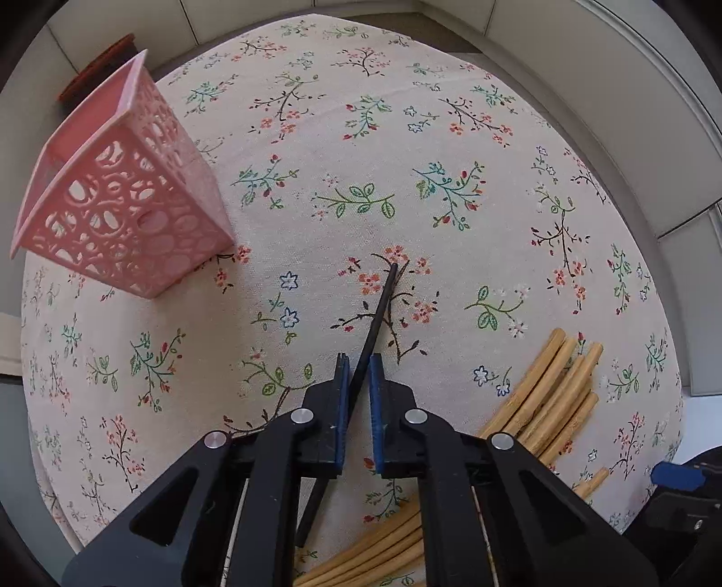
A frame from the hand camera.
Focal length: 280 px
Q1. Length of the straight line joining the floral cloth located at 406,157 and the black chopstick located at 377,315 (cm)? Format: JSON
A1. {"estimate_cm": 9.7}

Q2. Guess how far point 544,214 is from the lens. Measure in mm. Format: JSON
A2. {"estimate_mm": 144}

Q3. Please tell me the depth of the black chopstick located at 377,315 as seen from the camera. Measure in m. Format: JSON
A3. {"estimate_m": 0.130}

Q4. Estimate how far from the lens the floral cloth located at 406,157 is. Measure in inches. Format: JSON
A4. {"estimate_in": 6.0}

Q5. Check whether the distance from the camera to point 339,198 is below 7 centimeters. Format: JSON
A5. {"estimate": false}

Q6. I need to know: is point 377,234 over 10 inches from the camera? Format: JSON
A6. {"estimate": false}

